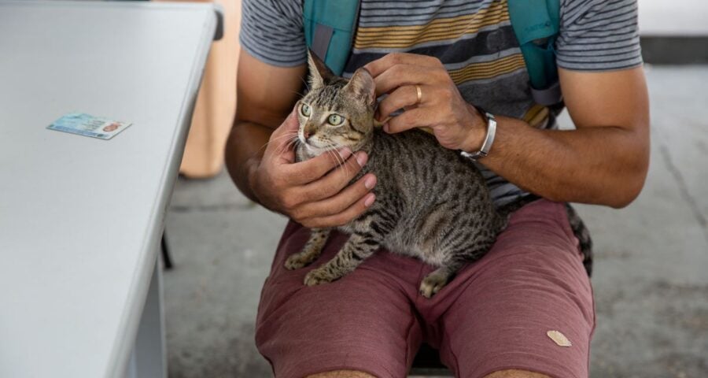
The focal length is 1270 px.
The distance from the camera to the cat located at (405,187) is 1.54 meters.
